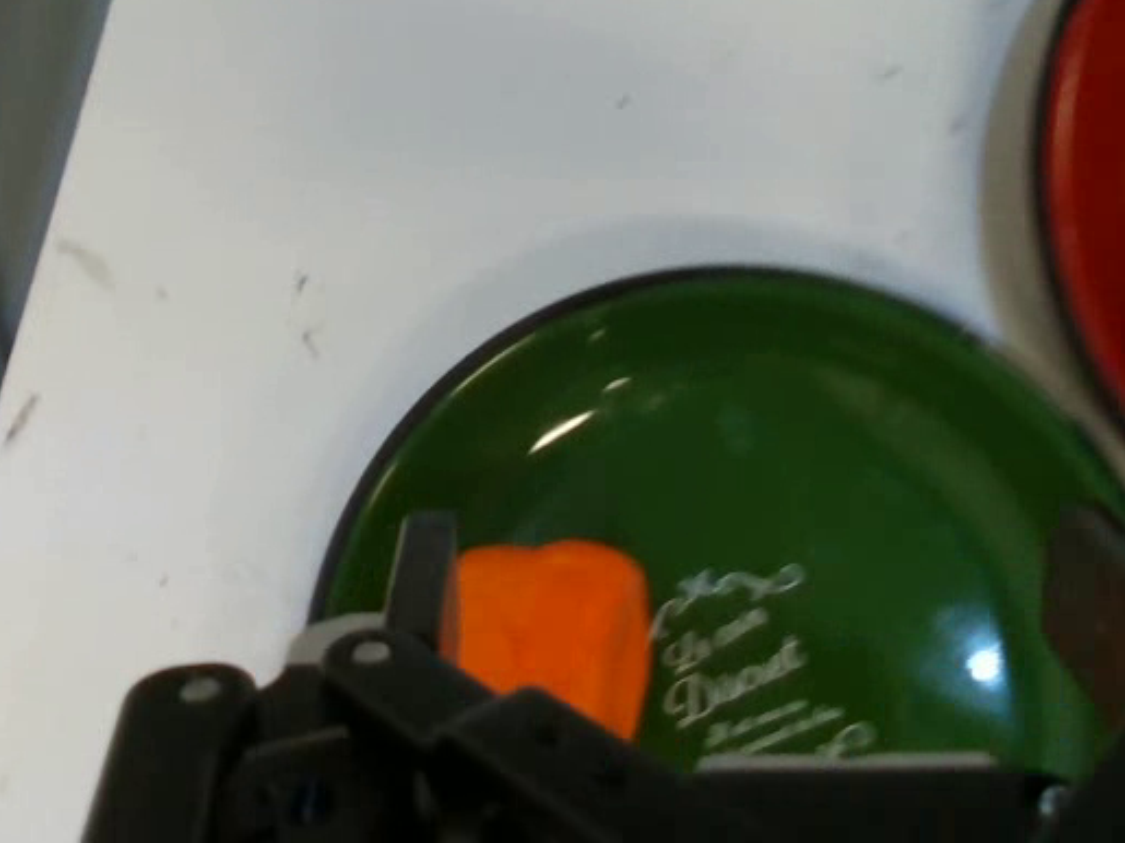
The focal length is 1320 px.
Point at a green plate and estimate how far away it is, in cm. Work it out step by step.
Position in the image: (833, 483)
Edges: (698, 758), (756, 270)
Apparent size = sqrt((756 - 698)^2 + (758 - 270)^2) = 491 px
Real size: about 13.3 cm
Distance from the camera = focal length * real size / apparent size = 1320 * 13.3 / 491 = 35.8 cm
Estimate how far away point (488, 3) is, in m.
0.425
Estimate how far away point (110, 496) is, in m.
0.414
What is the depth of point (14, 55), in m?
0.696
